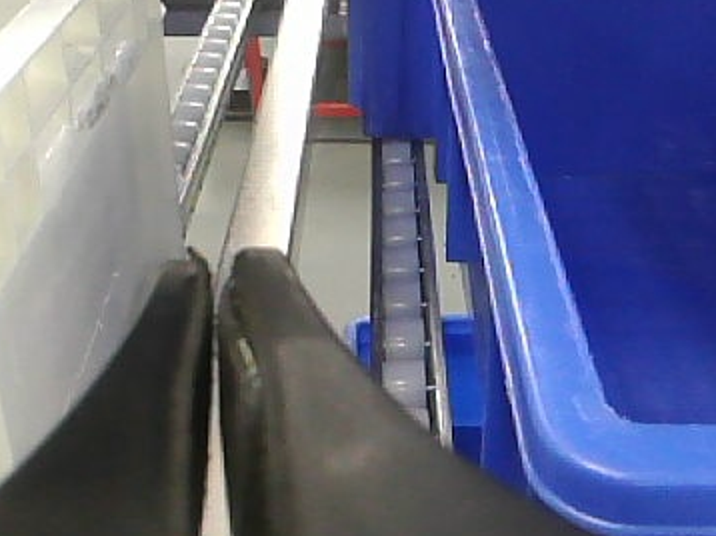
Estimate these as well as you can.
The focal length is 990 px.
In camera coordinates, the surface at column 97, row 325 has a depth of 38.4 centimetres.
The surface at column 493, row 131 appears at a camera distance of 31.0 centimetres.
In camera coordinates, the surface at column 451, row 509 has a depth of 6.8 centimetres.
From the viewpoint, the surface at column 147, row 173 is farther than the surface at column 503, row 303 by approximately 21.3 centimetres.
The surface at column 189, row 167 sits 70.6 centimetres from the camera.
